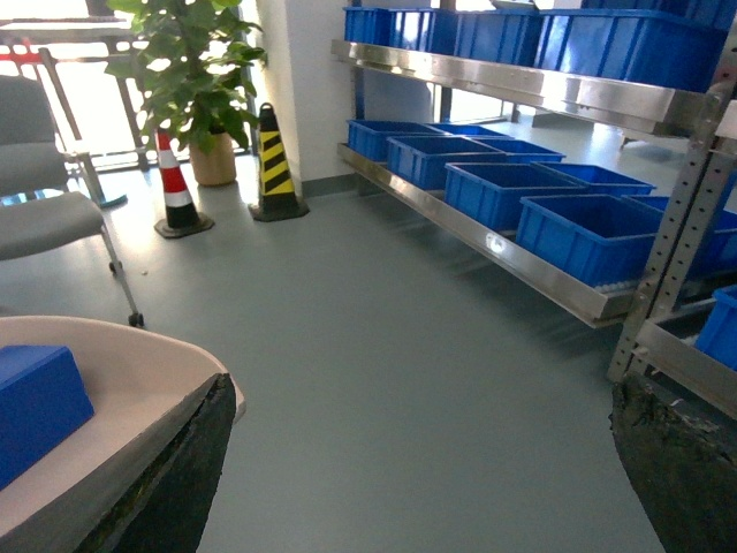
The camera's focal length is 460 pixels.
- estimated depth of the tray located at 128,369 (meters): 0.27
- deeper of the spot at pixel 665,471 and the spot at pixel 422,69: spot at pixel 422,69
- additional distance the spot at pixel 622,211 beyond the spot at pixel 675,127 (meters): 0.67
